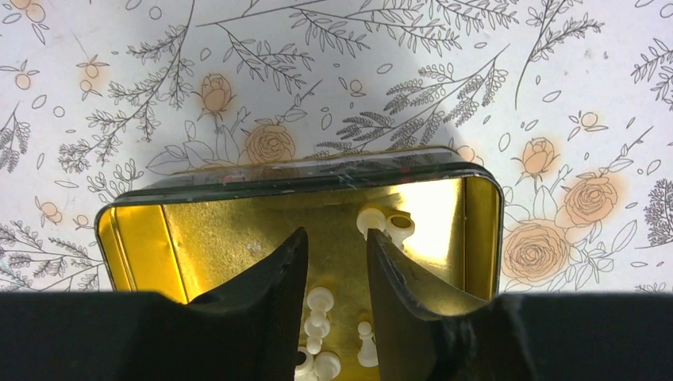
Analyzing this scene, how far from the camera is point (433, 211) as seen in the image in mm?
186

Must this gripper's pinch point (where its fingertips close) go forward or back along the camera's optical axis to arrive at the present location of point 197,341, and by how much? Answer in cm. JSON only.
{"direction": "back", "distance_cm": 10.8}

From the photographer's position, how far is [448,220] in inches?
7.39

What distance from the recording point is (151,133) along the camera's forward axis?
0.19 meters

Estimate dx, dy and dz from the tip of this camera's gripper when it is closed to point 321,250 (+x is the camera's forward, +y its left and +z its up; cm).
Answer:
(4.8, 1.0, -1.4)

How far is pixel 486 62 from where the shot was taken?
16.7 centimetres

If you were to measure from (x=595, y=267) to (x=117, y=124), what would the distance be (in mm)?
281

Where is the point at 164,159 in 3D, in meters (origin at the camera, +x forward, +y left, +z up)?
(0.191, 0.098, 0.019)

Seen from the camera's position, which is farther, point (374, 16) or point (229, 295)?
point (374, 16)

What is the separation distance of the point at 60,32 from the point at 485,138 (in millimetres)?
226

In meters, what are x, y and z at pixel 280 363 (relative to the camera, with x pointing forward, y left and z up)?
(0.078, 0.014, -0.039)

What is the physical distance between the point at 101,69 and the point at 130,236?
9.1 cm

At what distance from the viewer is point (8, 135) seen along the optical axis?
192mm

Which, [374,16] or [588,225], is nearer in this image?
[374,16]

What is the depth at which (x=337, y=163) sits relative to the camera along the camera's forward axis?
0.17 metres

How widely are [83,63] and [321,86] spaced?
0.414 ft

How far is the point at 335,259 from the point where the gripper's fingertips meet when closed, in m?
0.05

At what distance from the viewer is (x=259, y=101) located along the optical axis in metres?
0.18

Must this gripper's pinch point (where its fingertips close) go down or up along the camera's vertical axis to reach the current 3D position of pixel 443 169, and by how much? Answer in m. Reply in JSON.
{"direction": "up", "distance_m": 0.028}

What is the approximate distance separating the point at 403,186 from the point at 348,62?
0.07m

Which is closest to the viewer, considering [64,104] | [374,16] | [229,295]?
[229,295]

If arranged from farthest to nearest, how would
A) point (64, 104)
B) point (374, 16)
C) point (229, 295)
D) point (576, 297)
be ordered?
point (64, 104) > point (374, 16) > point (229, 295) > point (576, 297)

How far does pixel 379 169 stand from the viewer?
5.61 inches

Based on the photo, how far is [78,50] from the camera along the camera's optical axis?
0.580 feet

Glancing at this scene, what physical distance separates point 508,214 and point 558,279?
5.3cm

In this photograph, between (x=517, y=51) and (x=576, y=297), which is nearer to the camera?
(x=576, y=297)

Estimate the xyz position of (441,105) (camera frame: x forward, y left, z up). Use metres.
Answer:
(0.174, -0.052, 0.045)
